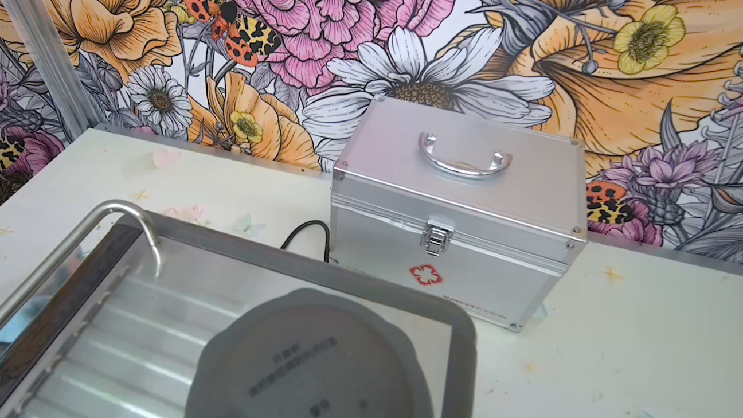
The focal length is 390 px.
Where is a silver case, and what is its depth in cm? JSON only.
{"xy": [509, 216], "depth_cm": 38.1}
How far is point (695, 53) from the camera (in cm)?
41.6
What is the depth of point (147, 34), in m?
0.607
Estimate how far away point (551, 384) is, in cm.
43.5
